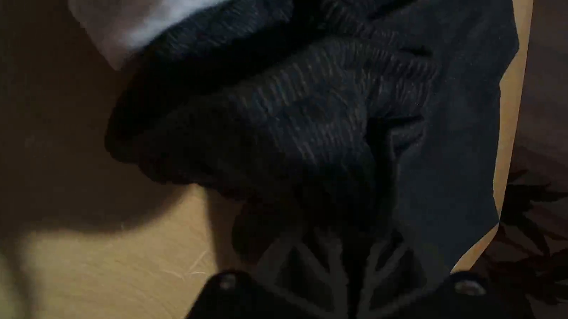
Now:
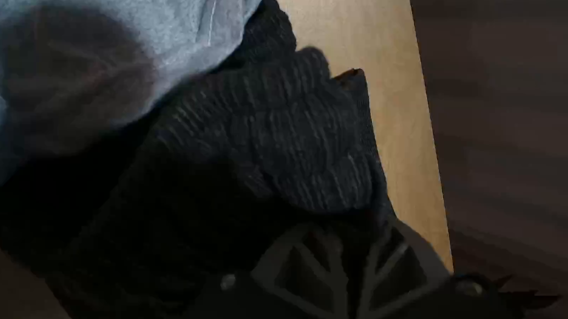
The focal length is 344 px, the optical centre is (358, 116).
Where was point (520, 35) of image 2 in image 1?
out of view
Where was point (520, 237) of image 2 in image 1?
[541, 137]
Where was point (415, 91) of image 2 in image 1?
out of view
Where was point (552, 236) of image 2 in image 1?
out of view
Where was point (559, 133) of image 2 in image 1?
out of view
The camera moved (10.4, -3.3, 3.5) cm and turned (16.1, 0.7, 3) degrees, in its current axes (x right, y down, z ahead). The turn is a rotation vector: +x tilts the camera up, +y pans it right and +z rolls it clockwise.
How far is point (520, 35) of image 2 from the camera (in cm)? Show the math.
Same point in image 1: out of view, so can't triangulate
Estimated depth ~ 73.7 cm
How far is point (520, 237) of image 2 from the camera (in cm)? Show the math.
Same point in image 1: (541, 137)
Lens distortion: too large to triangulate
Estimated depth ~ 103.2 cm
